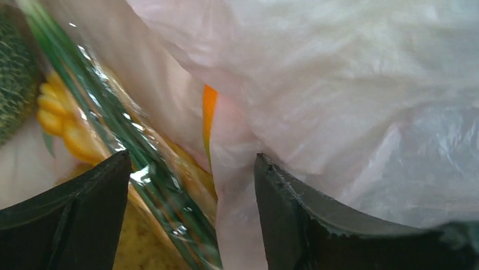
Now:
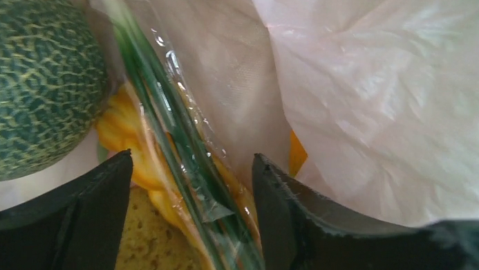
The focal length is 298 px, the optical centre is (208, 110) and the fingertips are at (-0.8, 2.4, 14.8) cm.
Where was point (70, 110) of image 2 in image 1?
[0, 91]
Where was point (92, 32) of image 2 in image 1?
[12, 26]
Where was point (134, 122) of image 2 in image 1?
[68, 106]
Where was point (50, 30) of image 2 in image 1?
out of view
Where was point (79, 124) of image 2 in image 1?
[12, 104]
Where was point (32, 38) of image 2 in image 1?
out of view
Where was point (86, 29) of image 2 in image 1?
[5, 23]
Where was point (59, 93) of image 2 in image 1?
out of view
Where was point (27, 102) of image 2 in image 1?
out of view
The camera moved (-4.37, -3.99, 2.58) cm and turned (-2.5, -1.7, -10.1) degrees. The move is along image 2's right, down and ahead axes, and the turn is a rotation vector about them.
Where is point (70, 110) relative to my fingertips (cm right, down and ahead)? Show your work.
Same point in image 1: (0, 91)
Lens distortion: small
Without the rotation = (0, 91) rotated by (2.5, 1.7, 10.1) degrees = (19, 43)
Shift in y = 43 - 110 = -67 px
Pixels from centre = 43 - 110 = -67 px
Depth = (focal length × move down - pixels from centre × move ahead) / shift = (298 × (-3.99) - (-67) × 2.58) / (-67) = (-1189.02 - (-172.86)) / (-67) = -1016.16 / (-67) = 15.2 cm
Right of the camera = (x - centre x) × depth / focal length = (70 - 208) × 15.2 / 298 = -7.0 cm
Down from the camera = (y - centre y) × depth / focal length = (110 - 110) × 15.2 / 298 = 0.0 cm
From the fingertips = (right, down, depth) - fingertips = (-7.0, 0.0, 15.2) - (-0.8, 2.4, 14.8) = (-6.2, -2.4, 0.4) cm
Between the fingers? no
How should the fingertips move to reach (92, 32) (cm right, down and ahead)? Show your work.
Same point in image 1: (12, 26)
Lens distortion: small
Without the rotation = (12, 26) rotated by (2.5, 1.7, 10.1) degrees = (40, -19)
Shift in x = 40 - 92 = -52 px
Pixels from centre = 40 - 208 = -168 px
Depth = (focal length × move right - pixels from centre × move ahead) / shift = (298 × (-4.37) - (-168) × 2.58) / (-52) = (-1302.26 - (-433.44)) / (-52) = -868.82 / (-52) = 16.7 cm
Right of the camera = (x - centre x) × depth / focal length = (92 - 208) × 16.7 / 298 = -6.5 cm
Down from the camera = (y - centre y) × depth / focal length = (32 - 110) × 16.7 / 298 = -4.4 cm
From the fingertips = (right, down, depth) - fingertips = (-6.5, -4.4, 16.7) - (-0.8, 2.4, 14.8) = (-5.7, -6.8, 1.9) cm
Between the fingers? no
